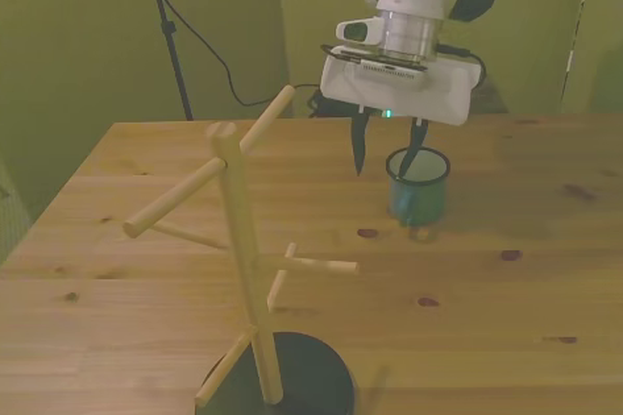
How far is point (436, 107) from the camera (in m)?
0.660
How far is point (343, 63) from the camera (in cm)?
68.4
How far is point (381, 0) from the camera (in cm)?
64.0
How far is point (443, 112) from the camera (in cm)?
65.9
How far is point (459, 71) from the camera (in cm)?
64.1
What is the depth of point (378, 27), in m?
0.636
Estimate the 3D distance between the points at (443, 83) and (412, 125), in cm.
6.8
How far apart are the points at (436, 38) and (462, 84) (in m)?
0.066
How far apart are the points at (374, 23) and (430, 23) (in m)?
0.067
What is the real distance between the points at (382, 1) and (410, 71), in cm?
9.3
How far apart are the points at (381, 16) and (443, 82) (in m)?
0.113
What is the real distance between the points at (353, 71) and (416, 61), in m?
0.084
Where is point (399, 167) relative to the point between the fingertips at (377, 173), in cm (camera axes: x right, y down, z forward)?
2.9, -0.8, -2.3
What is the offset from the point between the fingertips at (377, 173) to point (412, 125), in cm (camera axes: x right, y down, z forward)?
4.4, -6.4, -4.2
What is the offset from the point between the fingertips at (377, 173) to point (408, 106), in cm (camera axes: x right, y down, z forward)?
3.7, -8.9, -5.5
